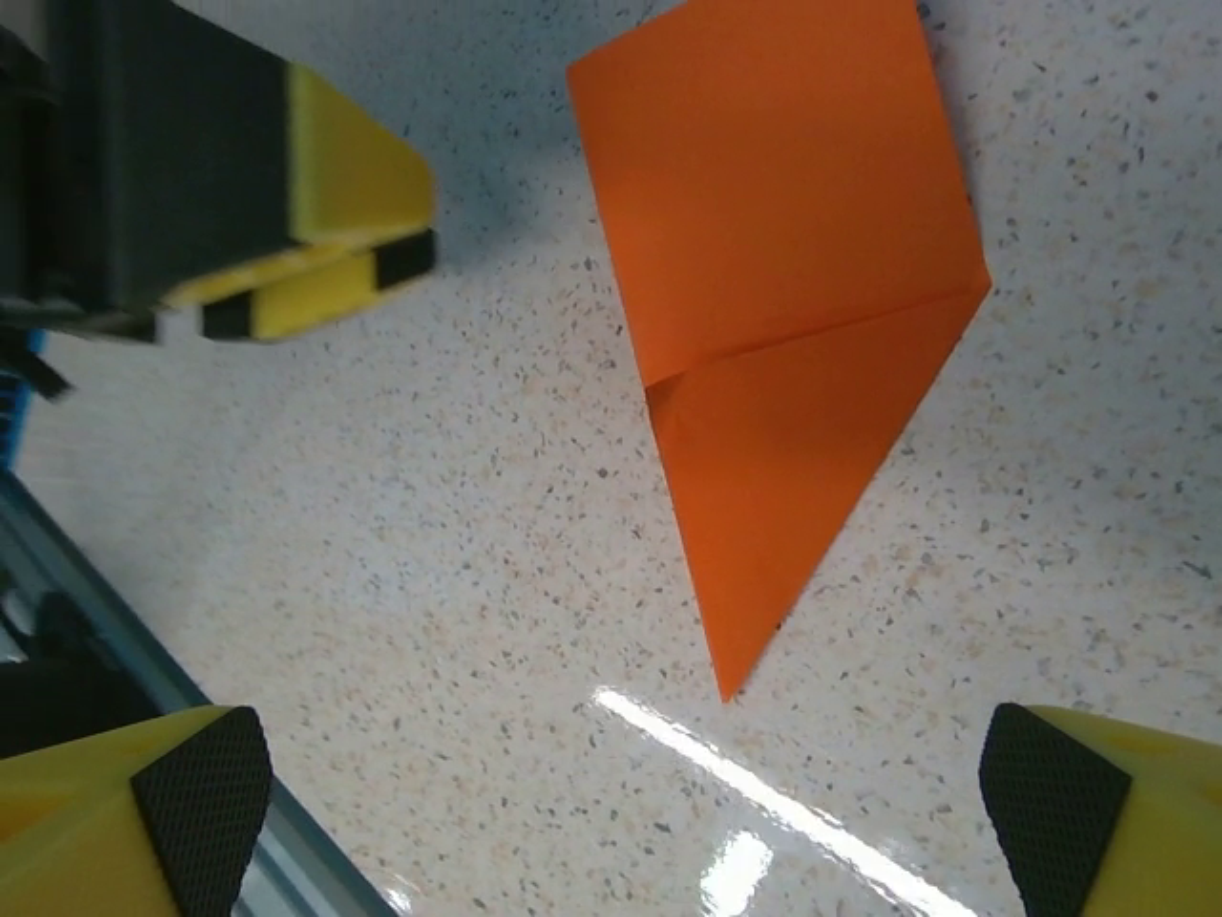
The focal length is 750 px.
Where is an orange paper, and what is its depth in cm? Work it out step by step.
Position in the image: (783, 249)
Edges: (638, 367), (990, 280)
Size in pixels = √((990 - 638)² + (367 - 280)²) = 363 px
True size ≈ 9.5 cm
Distance = focal length × true size / size in pixels = 750 × 9.5 / 363 = 19.6 cm
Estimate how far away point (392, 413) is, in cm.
31.9
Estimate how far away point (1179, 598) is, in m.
0.158
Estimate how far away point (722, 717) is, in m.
0.216
